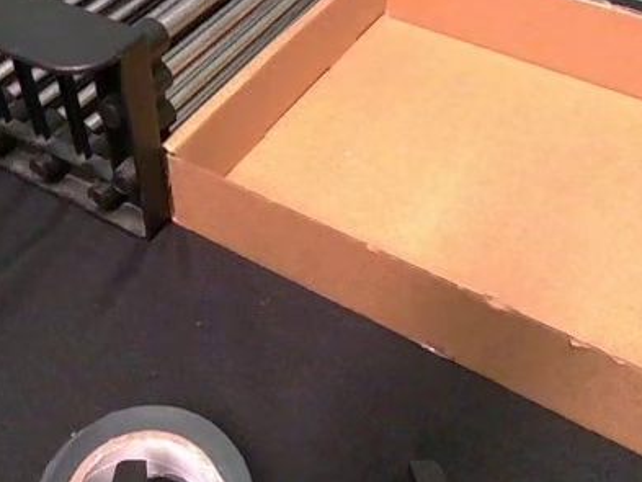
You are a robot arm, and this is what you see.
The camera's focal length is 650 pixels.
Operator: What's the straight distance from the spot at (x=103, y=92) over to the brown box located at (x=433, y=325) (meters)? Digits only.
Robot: 0.135
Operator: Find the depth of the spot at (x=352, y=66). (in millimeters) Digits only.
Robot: 347
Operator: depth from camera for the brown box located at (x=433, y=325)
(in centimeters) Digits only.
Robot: 22.3
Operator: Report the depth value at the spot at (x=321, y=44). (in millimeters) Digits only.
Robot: 322
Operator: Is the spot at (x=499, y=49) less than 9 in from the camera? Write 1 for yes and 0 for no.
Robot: 0
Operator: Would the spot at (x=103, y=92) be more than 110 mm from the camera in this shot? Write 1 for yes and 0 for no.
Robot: 1
